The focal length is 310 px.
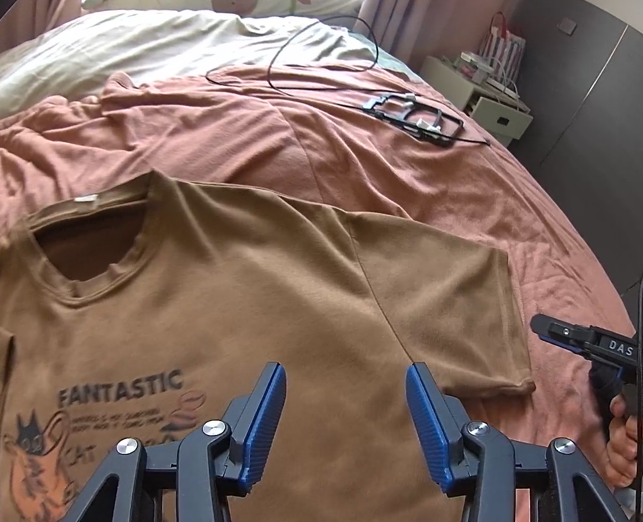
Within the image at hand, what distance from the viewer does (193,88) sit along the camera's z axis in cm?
39.9

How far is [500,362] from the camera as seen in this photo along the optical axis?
0.794 feet

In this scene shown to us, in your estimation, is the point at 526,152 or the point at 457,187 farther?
the point at 526,152

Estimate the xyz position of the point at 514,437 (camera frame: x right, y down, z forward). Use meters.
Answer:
(0.168, 0.152, 0.196)

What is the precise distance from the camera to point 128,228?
25.2cm

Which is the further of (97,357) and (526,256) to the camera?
(526,256)

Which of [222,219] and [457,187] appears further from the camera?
[457,187]

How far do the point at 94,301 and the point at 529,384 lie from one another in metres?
0.41

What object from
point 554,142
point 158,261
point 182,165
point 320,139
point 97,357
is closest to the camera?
point 97,357

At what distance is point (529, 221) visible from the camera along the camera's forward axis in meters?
0.37

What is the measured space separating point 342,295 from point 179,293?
13.9 cm

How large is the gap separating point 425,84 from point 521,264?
0.60 m

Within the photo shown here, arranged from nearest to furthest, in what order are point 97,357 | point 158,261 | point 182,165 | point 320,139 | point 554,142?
point 97,357 < point 158,261 < point 182,165 < point 320,139 < point 554,142

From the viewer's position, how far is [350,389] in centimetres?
20.8

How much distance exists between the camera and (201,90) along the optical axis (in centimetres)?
39.8

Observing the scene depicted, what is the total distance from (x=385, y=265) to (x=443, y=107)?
35.1 cm

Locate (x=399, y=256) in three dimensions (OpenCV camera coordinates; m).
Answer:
(0.076, -0.005, 0.297)

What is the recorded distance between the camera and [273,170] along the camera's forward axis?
31.9cm

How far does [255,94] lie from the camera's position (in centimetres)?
40.8

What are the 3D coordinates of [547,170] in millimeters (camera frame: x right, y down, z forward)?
(1021, -447, 1084)

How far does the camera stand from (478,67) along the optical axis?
92.0cm

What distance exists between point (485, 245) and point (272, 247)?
24.4cm

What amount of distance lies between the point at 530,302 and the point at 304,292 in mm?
265
